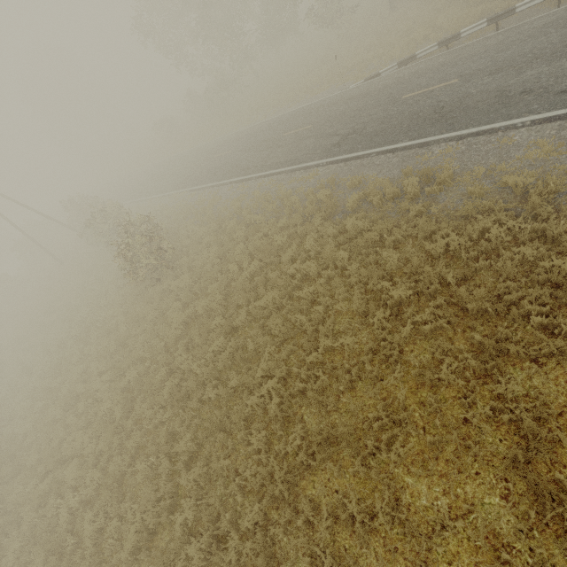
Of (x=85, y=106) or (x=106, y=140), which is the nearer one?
(x=85, y=106)

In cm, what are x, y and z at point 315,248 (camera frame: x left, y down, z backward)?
(-118, -127, -1032)

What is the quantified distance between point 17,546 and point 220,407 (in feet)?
25.8

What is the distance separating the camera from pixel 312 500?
235 inches

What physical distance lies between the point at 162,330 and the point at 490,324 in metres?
11.4

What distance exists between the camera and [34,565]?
311 inches

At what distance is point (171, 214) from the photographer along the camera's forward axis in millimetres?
19422

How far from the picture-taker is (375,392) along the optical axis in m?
6.45

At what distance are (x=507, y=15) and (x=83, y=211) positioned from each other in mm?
30776

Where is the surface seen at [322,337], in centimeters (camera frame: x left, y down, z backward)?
(-107, 151, -786)

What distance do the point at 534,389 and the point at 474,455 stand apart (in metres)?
1.67

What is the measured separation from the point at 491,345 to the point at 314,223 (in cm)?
694

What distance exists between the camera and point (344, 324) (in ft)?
26.6

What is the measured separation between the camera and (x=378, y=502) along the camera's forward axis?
499cm

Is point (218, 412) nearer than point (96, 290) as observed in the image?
Yes

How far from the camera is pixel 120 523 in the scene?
7539 mm

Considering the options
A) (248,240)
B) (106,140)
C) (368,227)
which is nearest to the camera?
(368,227)

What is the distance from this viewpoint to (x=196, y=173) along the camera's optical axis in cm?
2277

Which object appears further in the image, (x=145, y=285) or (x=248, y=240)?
(x=145, y=285)

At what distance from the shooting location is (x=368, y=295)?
326 inches

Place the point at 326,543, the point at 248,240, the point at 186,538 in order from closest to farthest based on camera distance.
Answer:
the point at 326,543 → the point at 186,538 → the point at 248,240

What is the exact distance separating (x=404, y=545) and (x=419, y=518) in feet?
1.95
